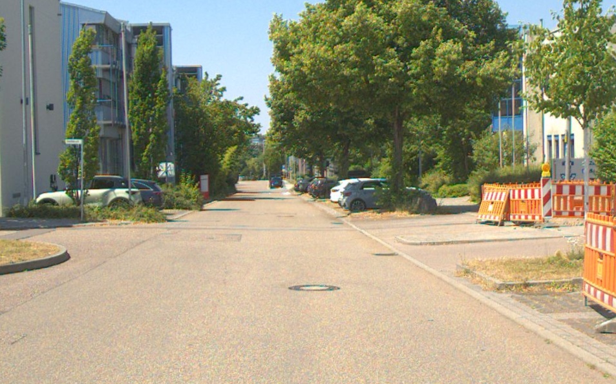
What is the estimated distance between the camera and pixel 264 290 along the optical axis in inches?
623

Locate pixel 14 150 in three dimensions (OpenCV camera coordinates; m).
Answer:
(-11.60, -1.56, 41.53)

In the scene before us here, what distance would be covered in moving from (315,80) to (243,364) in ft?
103

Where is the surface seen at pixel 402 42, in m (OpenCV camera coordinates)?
(3.58, -5.38, 39.43)

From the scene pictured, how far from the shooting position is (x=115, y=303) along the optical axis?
47.3 feet

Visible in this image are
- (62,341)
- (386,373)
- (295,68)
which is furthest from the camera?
(295,68)

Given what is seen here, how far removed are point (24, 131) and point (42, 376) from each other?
118 feet

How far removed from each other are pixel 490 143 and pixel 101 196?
19979 mm

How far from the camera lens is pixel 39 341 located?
36.0 ft

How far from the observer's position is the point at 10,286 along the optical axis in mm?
16678

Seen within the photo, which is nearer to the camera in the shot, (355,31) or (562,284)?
(562,284)

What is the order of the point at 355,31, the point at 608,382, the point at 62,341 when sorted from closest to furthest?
the point at 608,382
the point at 62,341
the point at 355,31

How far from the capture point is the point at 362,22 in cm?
3835

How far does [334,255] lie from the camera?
76.1ft

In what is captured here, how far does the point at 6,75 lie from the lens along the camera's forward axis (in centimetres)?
4073

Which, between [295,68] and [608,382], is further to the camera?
[295,68]

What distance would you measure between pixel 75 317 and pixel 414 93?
1102 inches

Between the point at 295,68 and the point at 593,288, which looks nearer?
the point at 593,288

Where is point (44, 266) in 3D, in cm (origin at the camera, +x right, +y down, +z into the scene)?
(-473, 127, 1887)

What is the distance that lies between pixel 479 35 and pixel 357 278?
2680 centimetres

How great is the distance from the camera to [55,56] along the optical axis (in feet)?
166

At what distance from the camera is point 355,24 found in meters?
38.4

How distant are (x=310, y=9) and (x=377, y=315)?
31392mm
